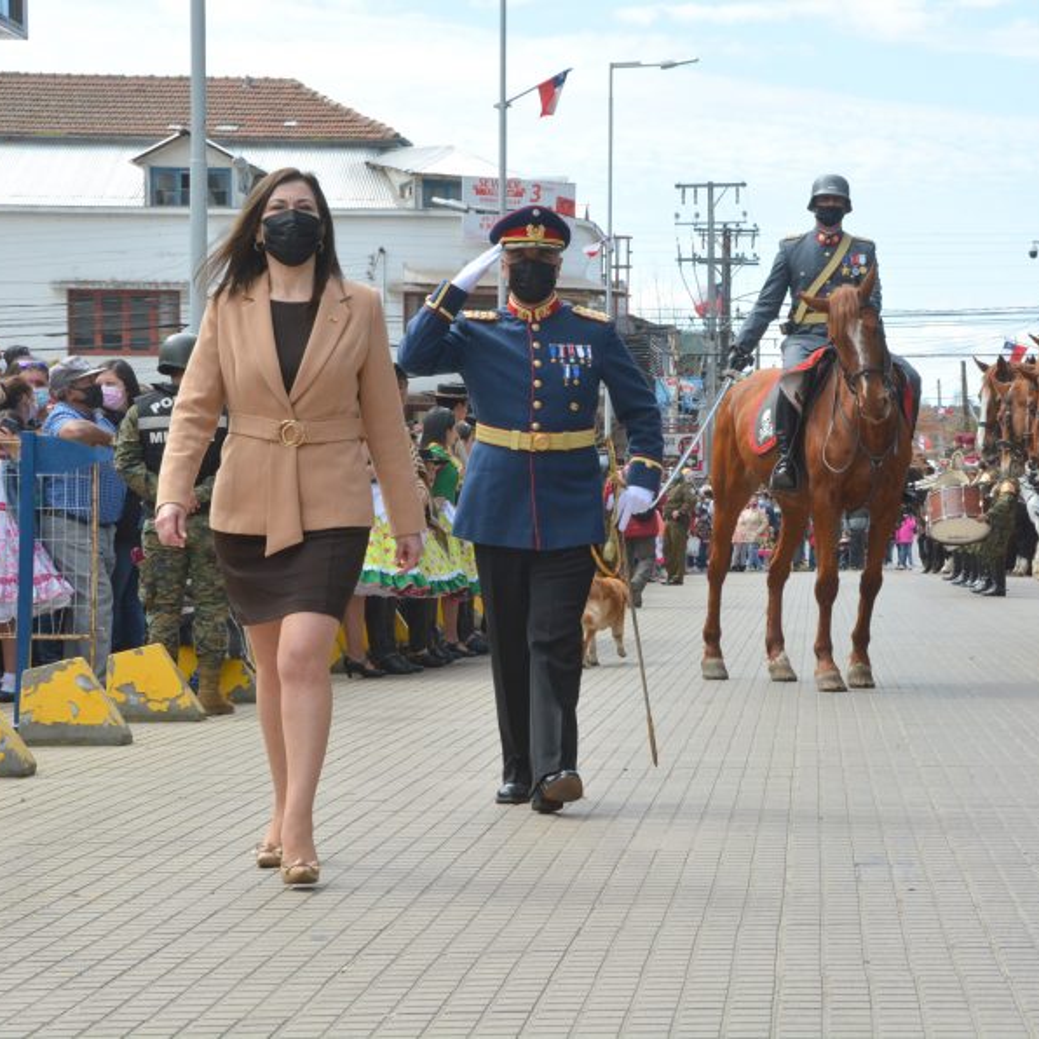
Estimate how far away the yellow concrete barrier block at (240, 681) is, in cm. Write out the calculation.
Opposite edges: (236, 657), (236, 706)
Real size: about 29.7 cm
Size in pixels = 706 - 657 = 49 px
Focal length: about 2390 px
Distance = focal length * real size / size in pixels = 2390 * 29.7 / 49 = 1448.6 cm
